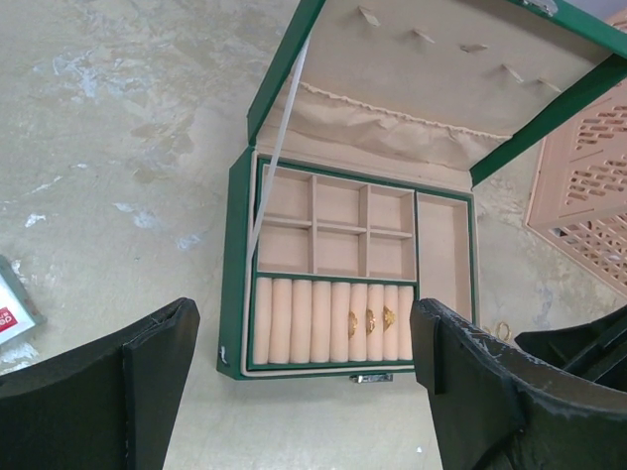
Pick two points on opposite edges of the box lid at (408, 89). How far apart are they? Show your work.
True size ≈ 25.5 cm
Edge pixels: (259, 89), (607, 89)
Size in pixels = 607 - 259 = 348 px
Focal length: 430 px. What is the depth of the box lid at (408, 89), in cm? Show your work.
Depth = focal length × true size / size in pixels = 430 × 25.5 / 348 = 31.5 cm
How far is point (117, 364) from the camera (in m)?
0.090
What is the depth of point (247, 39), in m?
0.400
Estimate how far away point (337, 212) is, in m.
0.364
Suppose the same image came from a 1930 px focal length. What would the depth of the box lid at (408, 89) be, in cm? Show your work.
Depth = focal length × true size / size in pixels = 1930 × 25.5 / 348 = 141.4 cm
